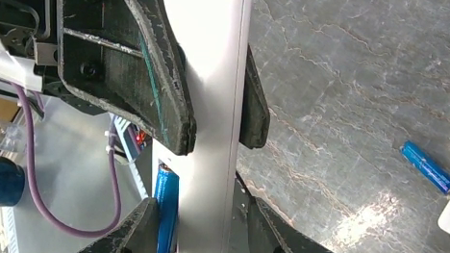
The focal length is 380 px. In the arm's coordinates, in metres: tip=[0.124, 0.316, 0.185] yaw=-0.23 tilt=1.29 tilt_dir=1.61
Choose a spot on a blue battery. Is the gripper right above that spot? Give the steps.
Blue battery: pixel (413, 153)
Going straight down, the gripper lands at: (202, 204)
Error right in the image ≈ 0.042 m
Error up in the image ≈ 0.050 m
Image right, in the arm's axes = (cos(yaw), sin(yaw)) = (cos(-0.23), sin(-0.23)) = (0.974, -0.228)
Image up, in the arm's axes = (-sin(yaw), cos(yaw)) = (0.228, 0.974)
Move = error right * image right + error up * image up = 0.042 * (0.974, -0.228) + 0.050 * (0.228, 0.974) = (0.052, 0.039) m
Goal = tip + move = (0.124, 0.316) + (0.052, 0.039) = (0.176, 0.355) m
Distance to move = sqrt(0.052^2 + 0.039^2) = 0.065 m
Lined up (within 0.02 m)? 0.065 >= 0.02, so no
